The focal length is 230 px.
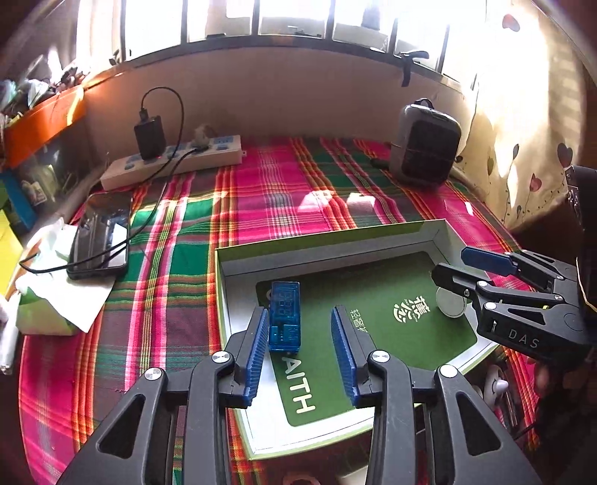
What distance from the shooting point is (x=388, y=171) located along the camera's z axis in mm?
363

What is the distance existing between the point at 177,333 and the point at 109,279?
0.101 meters

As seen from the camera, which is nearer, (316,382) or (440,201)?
(316,382)

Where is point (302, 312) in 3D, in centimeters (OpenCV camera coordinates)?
(0.4, 4.6, 17.5)

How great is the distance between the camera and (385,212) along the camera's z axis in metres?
0.276

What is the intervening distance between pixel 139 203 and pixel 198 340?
0.224m

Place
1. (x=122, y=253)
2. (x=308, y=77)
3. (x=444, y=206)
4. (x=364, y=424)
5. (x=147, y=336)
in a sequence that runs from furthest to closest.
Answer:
(x=308, y=77), (x=444, y=206), (x=122, y=253), (x=147, y=336), (x=364, y=424)

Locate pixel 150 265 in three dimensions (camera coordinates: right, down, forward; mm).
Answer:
(-144, 11, 193)

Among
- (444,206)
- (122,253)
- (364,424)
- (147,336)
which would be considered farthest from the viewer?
(444,206)

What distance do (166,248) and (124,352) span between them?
11.2cm

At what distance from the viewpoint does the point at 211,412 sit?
0.166 ft

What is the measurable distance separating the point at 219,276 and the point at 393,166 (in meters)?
0.312

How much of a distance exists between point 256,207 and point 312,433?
226 mm

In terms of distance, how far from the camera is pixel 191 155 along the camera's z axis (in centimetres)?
30.3

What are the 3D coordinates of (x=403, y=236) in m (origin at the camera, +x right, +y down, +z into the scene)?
(0.108, -0.017, 0.218)

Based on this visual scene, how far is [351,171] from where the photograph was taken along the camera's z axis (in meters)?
0.345

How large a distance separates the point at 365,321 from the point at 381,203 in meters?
0.173

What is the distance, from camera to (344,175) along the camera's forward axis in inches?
13.04

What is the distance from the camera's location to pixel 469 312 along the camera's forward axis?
0.181 metres

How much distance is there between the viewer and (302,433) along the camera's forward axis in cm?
11.3

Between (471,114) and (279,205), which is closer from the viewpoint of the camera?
(279,205)

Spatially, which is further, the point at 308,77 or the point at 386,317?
the point at 308,77

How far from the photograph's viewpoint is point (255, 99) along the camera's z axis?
364mm
